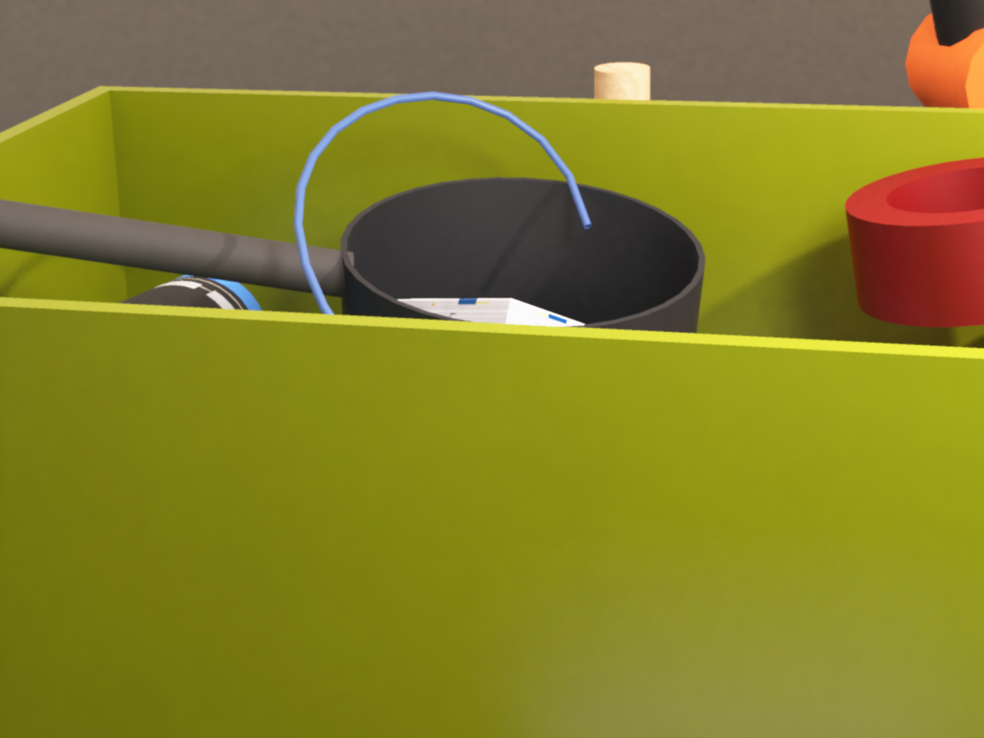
Operator: closest to cam between pixel (97, 192) and pixel (937, 270)?
Robot: Pixel (937, 270) is closest.
Operator: how much farther is pixel (340, 230) compared to pixel (234, 703)
Robot: I'd say 34.9cm.
Operator: How far back from the lens is pixel (337, 407)?
Robot: Around 74.9cm.
Operator: Give the 3D distance separating pixel (330, 635) and pixel (937, 270).
Robot: Looks like 33.3cm.
Operator: How far away from the viewer does pixel (330, 635) sit?
Robot: 78.0cm or so.
Operator: Determine whether pixel (909, 439) is positioned at a distance of less than 30cm from the camera.
Robot: no
